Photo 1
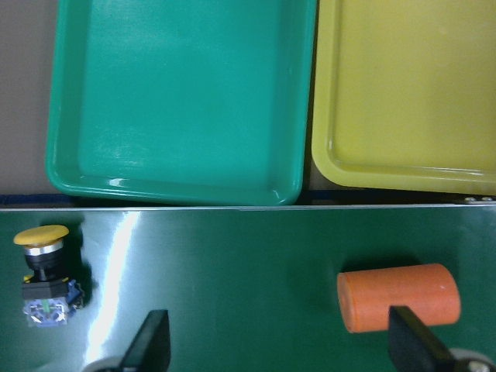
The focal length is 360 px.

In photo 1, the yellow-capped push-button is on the left.
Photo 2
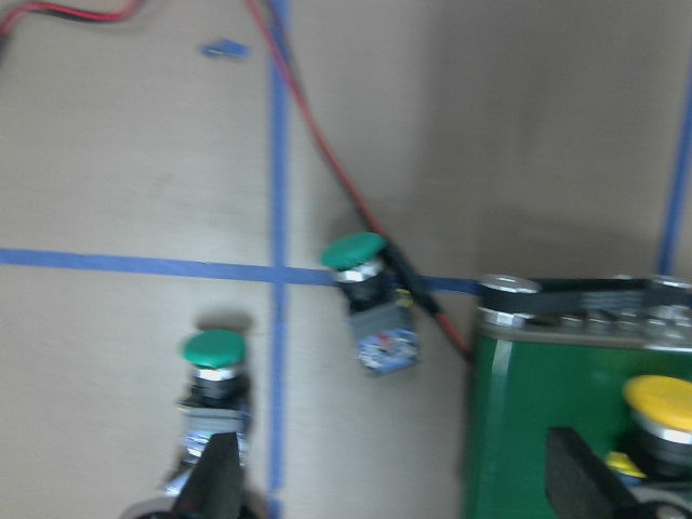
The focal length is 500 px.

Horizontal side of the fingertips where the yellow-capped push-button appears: right
